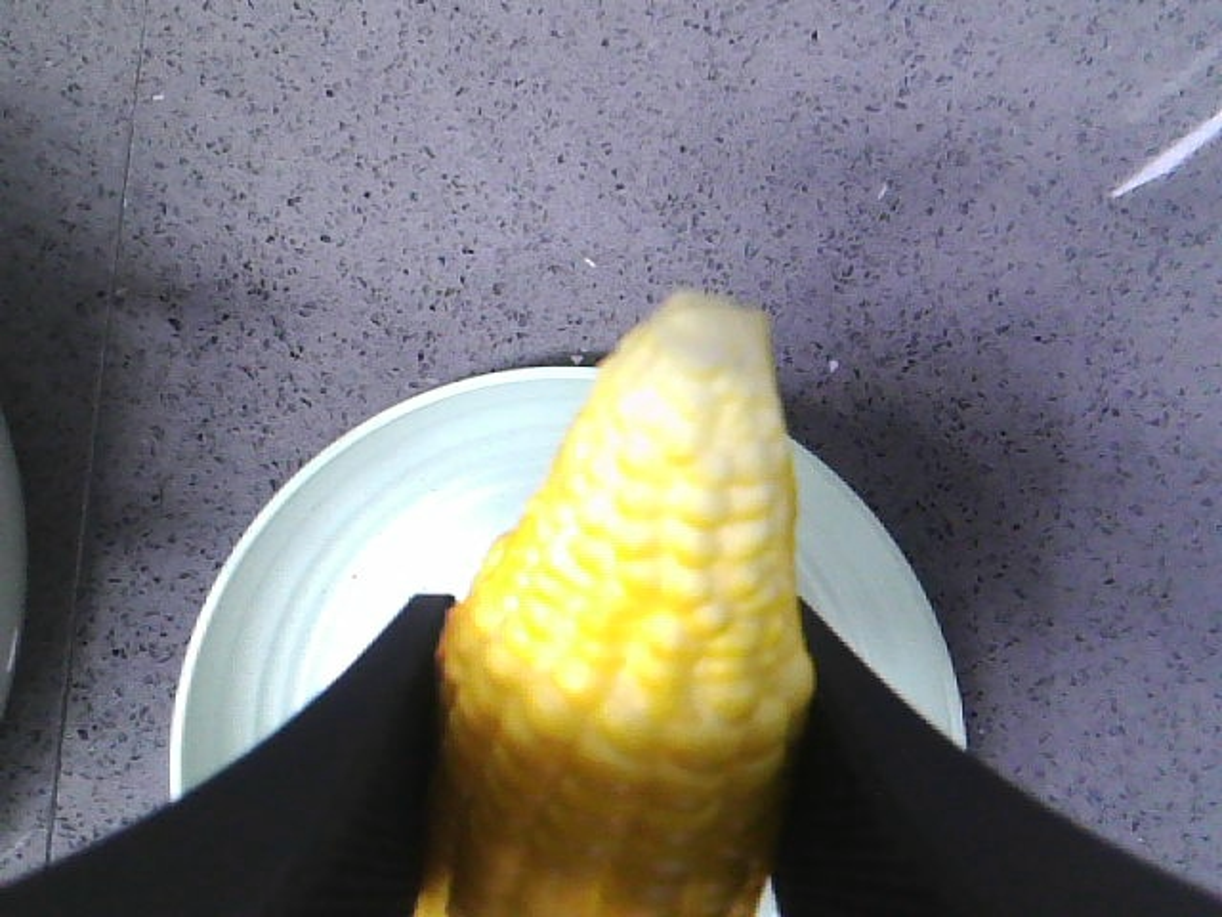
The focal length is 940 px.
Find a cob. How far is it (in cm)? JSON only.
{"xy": [631, 677], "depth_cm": 8.7}
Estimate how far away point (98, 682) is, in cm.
27.0
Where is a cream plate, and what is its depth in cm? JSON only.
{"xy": [392, 516], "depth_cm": 25.6}
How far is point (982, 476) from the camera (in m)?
0.26
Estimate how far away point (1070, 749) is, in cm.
25.9
